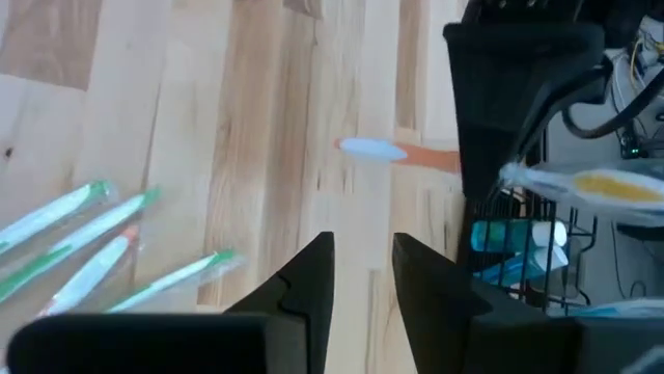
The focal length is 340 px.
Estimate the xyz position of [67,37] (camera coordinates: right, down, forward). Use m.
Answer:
(-0.179, -0.101, 0.226)

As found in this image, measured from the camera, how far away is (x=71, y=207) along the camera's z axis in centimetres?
21.5

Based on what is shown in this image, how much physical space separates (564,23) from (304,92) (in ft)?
0.714

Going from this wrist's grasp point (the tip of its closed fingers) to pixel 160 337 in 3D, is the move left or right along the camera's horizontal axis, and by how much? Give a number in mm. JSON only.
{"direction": "left", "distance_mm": 29}

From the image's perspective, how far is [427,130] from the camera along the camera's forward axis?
0.376 m

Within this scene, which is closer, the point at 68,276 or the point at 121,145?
the point at 68,276

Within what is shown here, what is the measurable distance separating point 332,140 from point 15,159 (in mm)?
228

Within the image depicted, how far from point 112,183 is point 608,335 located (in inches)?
10.59

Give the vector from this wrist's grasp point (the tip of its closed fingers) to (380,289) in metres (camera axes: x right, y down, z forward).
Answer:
(0.037, 0.081, 0.222)

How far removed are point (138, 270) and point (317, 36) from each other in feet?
0.819

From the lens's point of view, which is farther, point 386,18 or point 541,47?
point 386,18

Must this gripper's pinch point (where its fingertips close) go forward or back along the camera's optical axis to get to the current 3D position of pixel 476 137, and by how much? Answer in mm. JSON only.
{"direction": "forward", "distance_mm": 46}

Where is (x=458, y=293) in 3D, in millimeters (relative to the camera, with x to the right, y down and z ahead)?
(25, 21, 66)

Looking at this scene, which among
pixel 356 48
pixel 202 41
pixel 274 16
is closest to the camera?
pixel 202 41

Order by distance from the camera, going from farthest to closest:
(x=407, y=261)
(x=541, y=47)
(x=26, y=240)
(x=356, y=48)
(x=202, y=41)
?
(x=356, y=48) → (x=202, y=41) → (x=26, y=240) → (x=541, y=47) → (x=407, y=261)

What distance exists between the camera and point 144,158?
24.3cm

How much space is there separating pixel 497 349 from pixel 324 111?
0.284 meters

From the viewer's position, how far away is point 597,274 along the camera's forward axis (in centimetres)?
210.9

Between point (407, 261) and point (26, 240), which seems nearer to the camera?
point (407, 261)

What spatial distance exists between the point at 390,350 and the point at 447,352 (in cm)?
29.7

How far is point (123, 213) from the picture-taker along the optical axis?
0.226 meters

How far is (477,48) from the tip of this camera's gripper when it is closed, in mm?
101

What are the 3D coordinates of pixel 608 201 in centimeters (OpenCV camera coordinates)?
(11.1, 0.5, 13.4)

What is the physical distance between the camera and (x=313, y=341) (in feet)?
0.214

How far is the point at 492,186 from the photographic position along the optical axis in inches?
6.15

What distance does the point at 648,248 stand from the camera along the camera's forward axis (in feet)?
8.046

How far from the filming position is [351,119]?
0.329 metres
